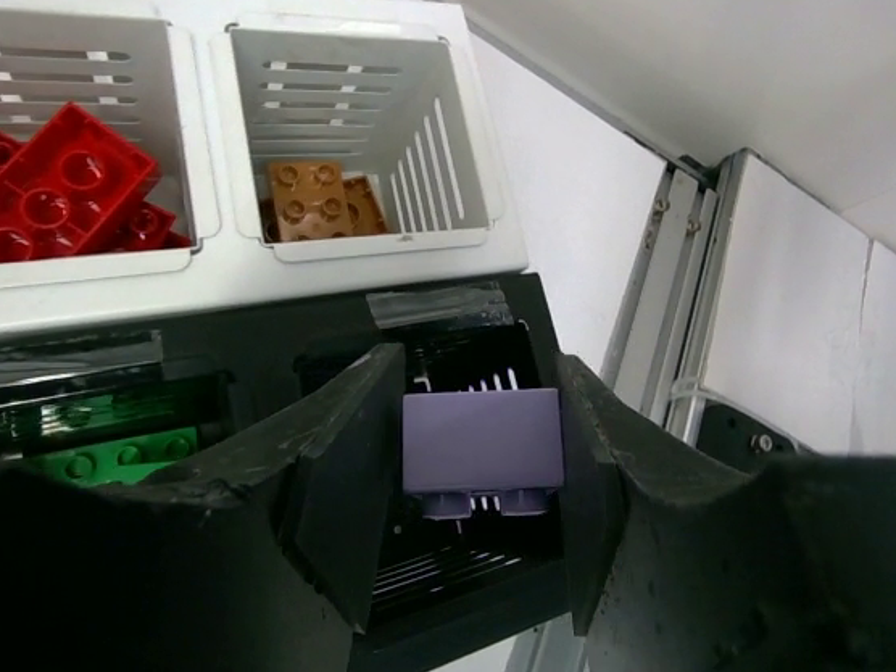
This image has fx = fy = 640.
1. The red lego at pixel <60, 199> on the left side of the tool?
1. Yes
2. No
1
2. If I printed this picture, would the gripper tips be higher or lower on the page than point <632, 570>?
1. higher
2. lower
1
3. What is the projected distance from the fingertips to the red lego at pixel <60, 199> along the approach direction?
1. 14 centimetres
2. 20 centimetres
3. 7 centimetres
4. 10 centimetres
3
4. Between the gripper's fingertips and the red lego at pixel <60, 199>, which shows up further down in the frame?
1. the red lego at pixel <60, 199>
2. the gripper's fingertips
2
